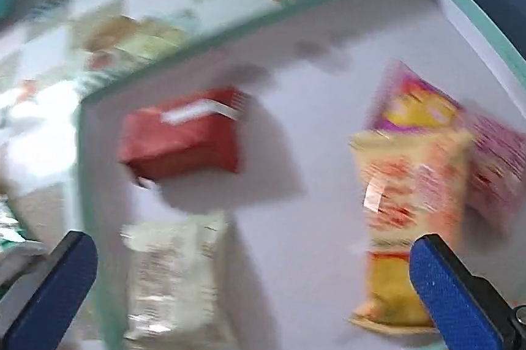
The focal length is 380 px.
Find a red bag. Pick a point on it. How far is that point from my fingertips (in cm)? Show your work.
Where the fingertips would meet: pixel (252, 227), depth ≈ 12.9 cm
Red bag: pixel (190, 133), depth ≈ 21.9 cm
Ahead = object depth - fingertip depth = 21.9 - 12.9 = 9.0 cm
Right of the fingertips ≈ -3.6 cm
Down from the fingertips ≈ -3.1 cm
Total distance = √(ahead² + right² + down²) = √(9.0² + (-3.6)² + (-3.1)²) = 10.2 cm
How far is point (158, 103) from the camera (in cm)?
26.9
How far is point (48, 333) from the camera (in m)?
0.071
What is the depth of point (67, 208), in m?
0.250
